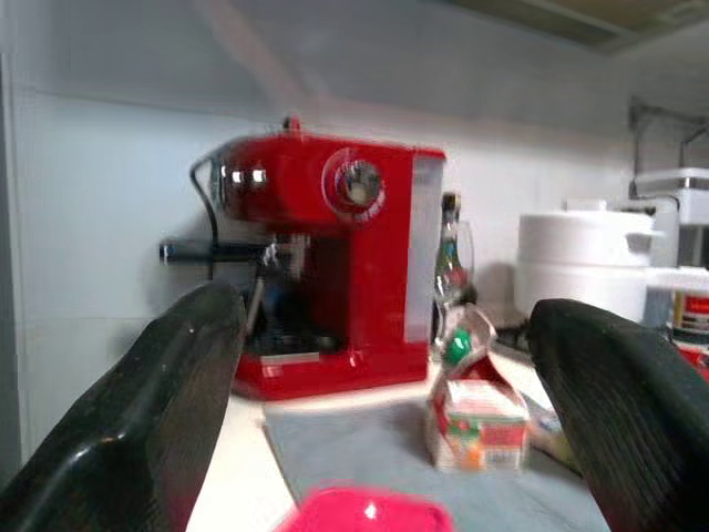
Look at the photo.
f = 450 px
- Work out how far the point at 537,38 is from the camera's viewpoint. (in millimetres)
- 864 mm.
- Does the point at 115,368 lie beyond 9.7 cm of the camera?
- No.
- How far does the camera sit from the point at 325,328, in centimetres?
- 54.1 cm.
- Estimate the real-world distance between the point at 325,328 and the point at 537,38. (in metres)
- 0.724 m.
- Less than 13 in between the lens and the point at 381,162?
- No.
